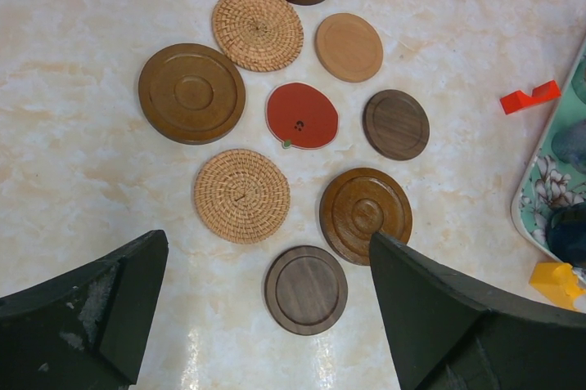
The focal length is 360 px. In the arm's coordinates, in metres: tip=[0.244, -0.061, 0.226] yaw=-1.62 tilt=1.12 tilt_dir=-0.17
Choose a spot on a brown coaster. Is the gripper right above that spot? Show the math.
Brown coaster: at (191, 81)
Going straight down, the gripper lands at: (213, 263)
Offset right in the picture ≈ -0.033 m
Offset up in the picture ≈ 0.188 m
Picture right, in the arm's axes = (cos(yaw), sin(yaw)) = (cos(-1.62), sin(-1.62)) = (-0.049, -0.999)
Picture up, in the arm's axes = (-sin(yaw), cos(yaw)) = (0.999, -0.049)
Move = offset right * picture right + offset up * picture up = -0.033 * (-0.049, -0.999) + 0.188 * (0.999, -0.049) = (0.189, 0.024) m
New position = tip + move = (0.244, -0.061) + (0.189, 0.024) = (0.433, -0.037) m
Length of the move = sqrt(0.189^2 + 0.024^2) = 0.191 m
Lined up (within 0.02 m)? 0.191 >= 0.02, so no
